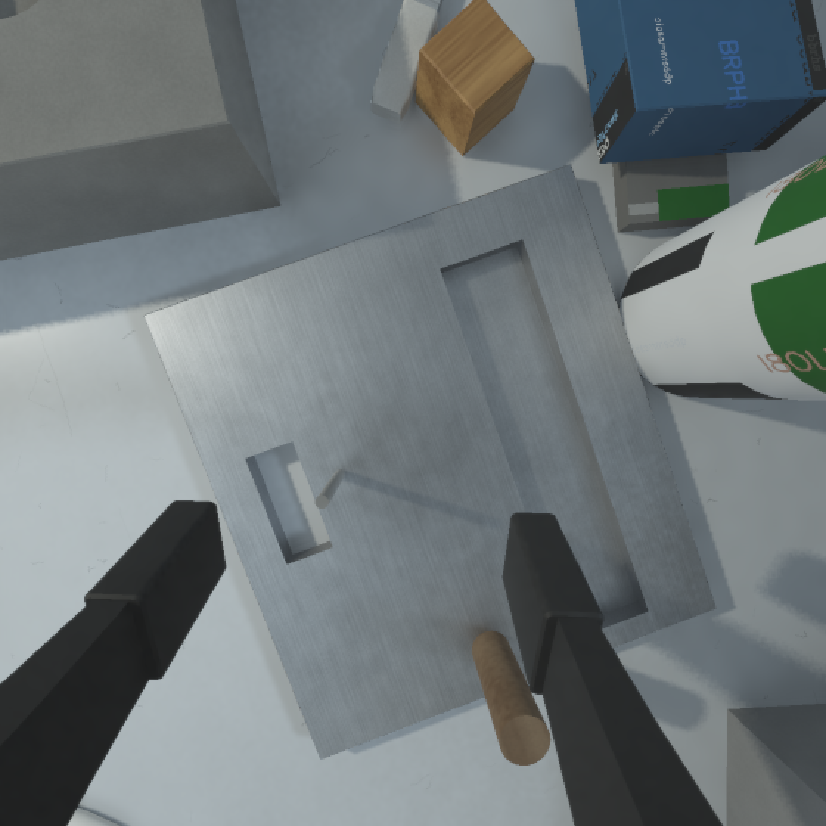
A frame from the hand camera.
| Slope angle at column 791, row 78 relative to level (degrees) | 8° |
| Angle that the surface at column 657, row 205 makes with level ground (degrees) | 0° |
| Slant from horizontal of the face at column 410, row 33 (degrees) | 0° |
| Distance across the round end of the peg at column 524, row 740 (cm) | 1.6 cm |
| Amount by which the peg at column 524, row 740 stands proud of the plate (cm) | 4.6 cm |
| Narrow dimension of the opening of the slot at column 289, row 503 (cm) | 1.9 cm |
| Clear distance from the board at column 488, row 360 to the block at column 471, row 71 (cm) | 2.0 cm |
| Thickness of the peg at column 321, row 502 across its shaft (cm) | 0.4 cm |
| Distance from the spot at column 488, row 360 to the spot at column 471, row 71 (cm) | 10.0 cm |
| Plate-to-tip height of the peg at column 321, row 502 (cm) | 4.3 cm |
